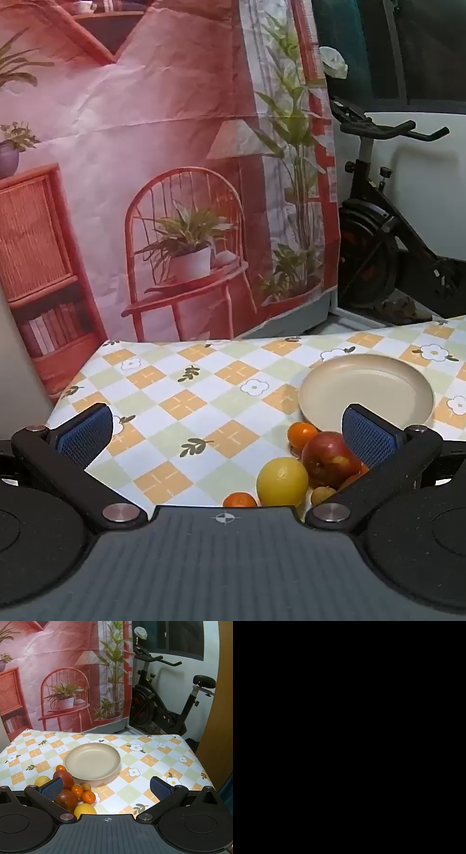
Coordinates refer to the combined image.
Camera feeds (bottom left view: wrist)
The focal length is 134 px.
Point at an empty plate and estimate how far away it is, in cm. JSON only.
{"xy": [93, 759], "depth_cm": 49.4}
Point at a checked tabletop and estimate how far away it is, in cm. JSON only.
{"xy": [148, 759], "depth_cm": 49.3}
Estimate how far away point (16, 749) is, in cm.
55.5
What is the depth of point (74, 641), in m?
0.76
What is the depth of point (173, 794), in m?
0.07
